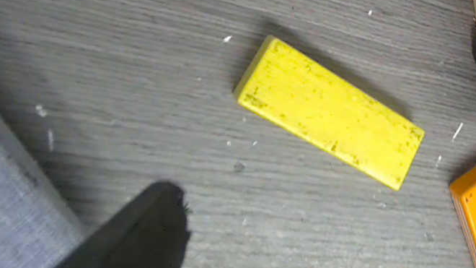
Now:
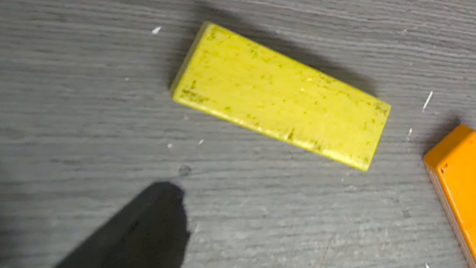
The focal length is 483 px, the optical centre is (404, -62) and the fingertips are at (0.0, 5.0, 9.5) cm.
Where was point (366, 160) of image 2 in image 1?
[397, 180]
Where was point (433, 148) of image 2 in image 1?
[460, 177]
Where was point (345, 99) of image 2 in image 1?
[384, 120]
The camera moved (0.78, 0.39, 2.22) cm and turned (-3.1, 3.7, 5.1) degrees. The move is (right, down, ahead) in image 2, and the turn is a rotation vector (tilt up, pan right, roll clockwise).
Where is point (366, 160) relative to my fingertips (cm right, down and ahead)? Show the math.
Match in image 1: (397, 180)
Lens distortion: small
Without the rotation = (397, 180) rotated by (3.1, -3.7, -5.1) degrees = (386, 150)
Parallax in x = 386 - 366 = 20 px
Pixels from centre = 386 - 404 = -18 px
Depth = (focal length · move right - pixels from centre · move ahead) / parallax = (483 · 0.78 - (-18) · 2.22) / 20 = (376.74 - (-39.96)) / 20 = 416.7 / 20 = 20.8 cm
Right of the camera ≈ -1.7 cm
Down from the camera ≈ 9.0 cm
From the fingertips = (right, down, depth) - fingertips = (-1.7, 9.0, 20.8) - (0.0, 5.0, 9.5) = (-1.7, 4.0, 11.3) cm
Is that point where the fingertips would close? no
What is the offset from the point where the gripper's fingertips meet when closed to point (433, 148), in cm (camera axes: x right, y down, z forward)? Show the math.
Match in image 1: (460, 177)
Lens distortion: small, but non-square pixels can throw off triangulation
Depth by eye ≈ 24.2 cm
Right of the camera ≈ 1.5 cm
Down from the camera ≈ 9.8 cm
From the fingertips = (right, down, depth) - fingertips = (1.5, 9.8, 24.2) - (0.0, 5.0, 9.5) = (1.5, 4.8, 14.7) cm
Is that point where the fingertips would close? no
